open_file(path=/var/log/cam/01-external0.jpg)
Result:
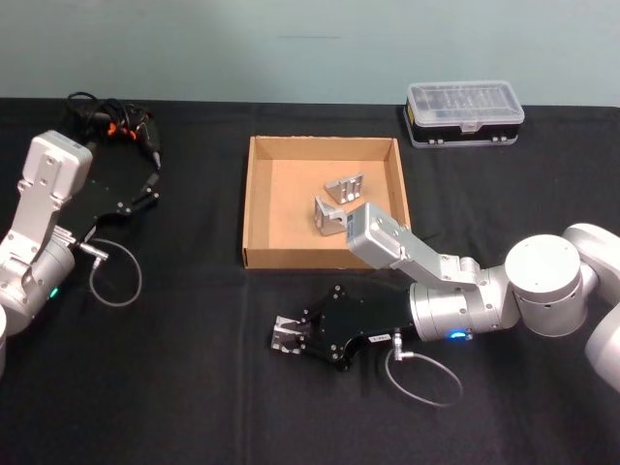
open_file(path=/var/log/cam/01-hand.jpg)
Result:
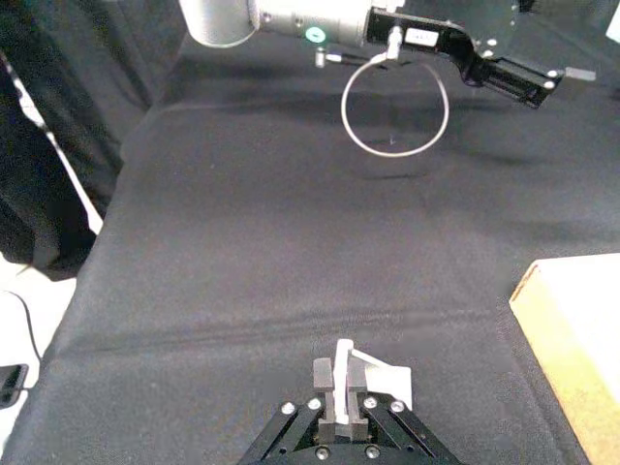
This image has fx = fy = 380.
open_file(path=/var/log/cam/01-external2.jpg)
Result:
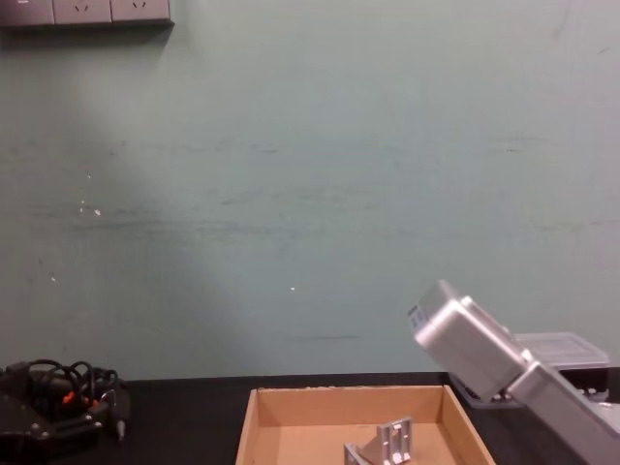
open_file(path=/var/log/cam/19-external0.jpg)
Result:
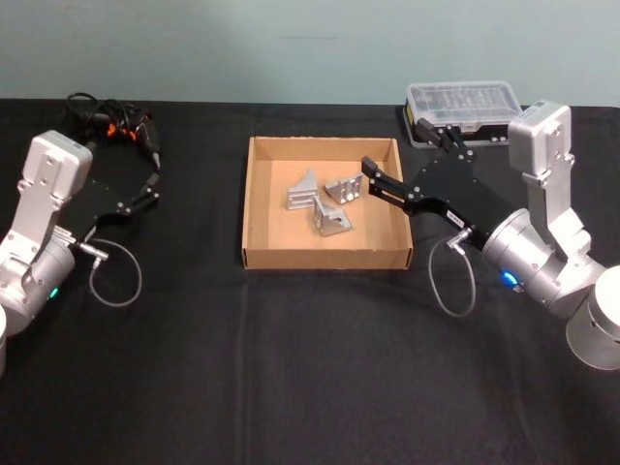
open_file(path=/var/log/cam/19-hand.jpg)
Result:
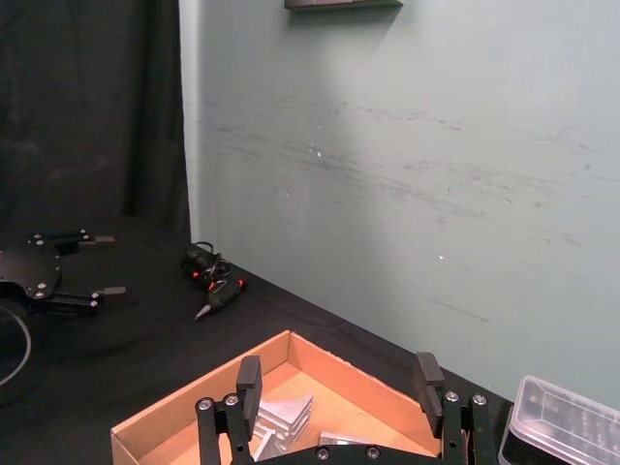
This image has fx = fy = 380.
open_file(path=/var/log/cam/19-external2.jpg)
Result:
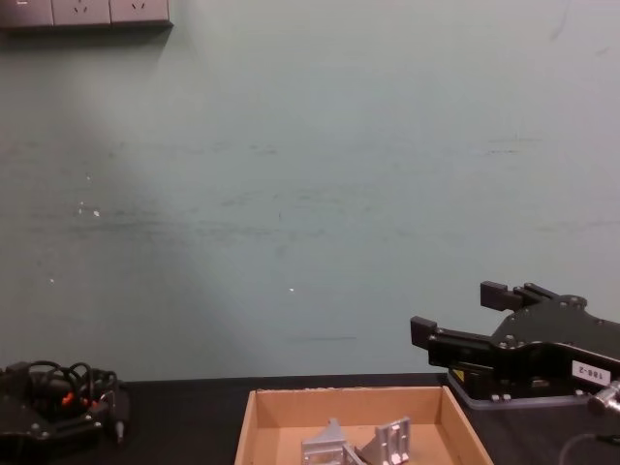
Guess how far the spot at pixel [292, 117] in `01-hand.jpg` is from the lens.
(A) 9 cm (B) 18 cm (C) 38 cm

(C)

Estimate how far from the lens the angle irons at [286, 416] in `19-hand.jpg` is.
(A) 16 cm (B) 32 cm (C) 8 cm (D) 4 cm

(B)

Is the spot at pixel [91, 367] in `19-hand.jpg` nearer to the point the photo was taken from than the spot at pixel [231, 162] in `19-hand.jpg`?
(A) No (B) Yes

(B)

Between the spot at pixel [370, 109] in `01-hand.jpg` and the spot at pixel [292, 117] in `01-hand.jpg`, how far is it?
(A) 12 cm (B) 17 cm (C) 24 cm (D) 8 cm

(D)

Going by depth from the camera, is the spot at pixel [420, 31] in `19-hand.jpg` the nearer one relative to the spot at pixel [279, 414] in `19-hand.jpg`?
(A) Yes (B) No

(B)

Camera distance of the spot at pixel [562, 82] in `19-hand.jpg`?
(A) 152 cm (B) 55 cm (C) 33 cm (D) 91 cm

(B)

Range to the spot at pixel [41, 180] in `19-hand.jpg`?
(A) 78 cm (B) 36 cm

(A)

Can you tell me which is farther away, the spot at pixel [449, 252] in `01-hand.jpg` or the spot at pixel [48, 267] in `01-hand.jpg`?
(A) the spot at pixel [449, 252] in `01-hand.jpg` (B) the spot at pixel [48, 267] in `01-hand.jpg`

(B)

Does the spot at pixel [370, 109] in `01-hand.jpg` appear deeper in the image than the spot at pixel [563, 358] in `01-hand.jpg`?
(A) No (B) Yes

(B)

